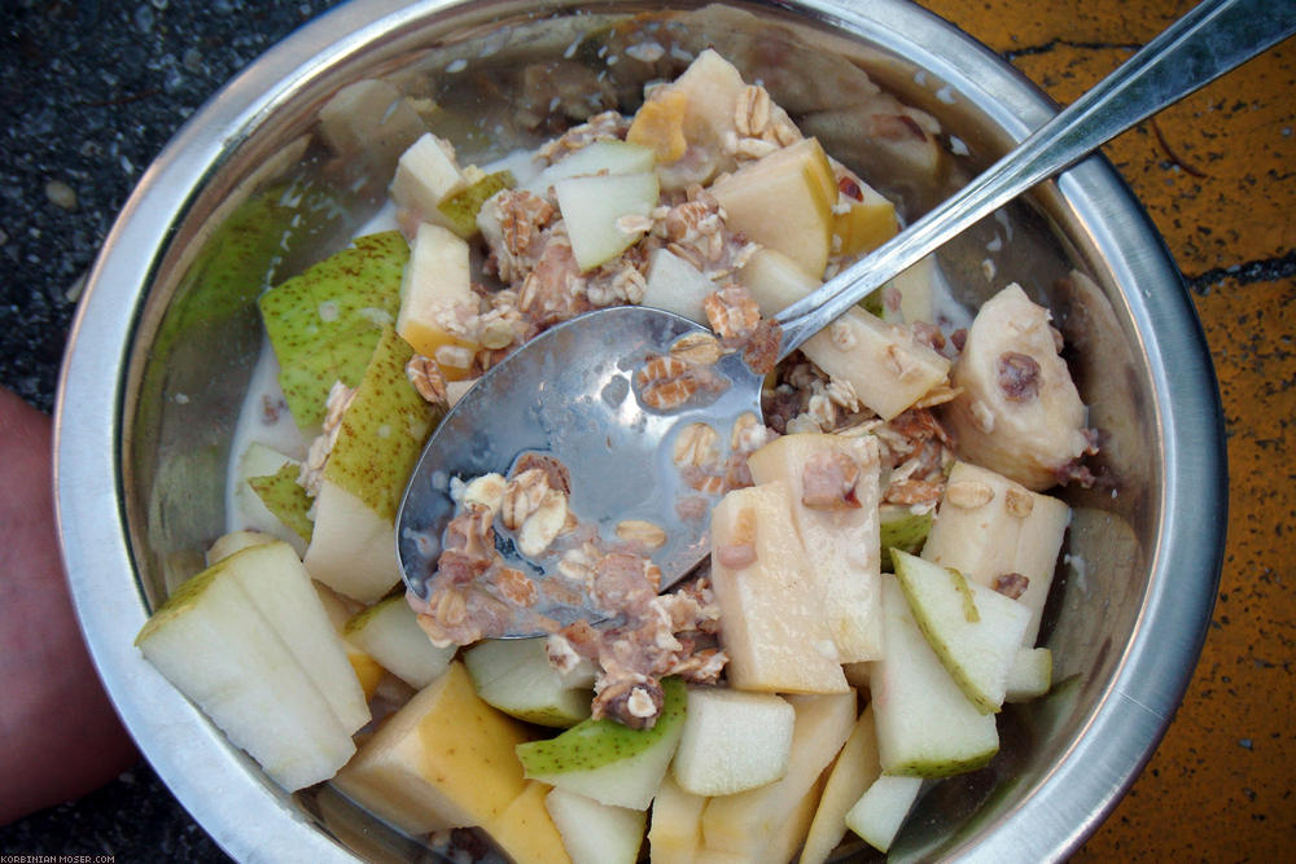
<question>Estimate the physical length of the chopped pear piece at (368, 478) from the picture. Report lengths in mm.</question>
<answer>41</answer>
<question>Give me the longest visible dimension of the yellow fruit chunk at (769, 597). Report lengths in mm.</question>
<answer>31</answer>
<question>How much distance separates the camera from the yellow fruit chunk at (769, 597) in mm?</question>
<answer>211</answer>
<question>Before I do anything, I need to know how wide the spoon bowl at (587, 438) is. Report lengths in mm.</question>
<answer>43</answer>
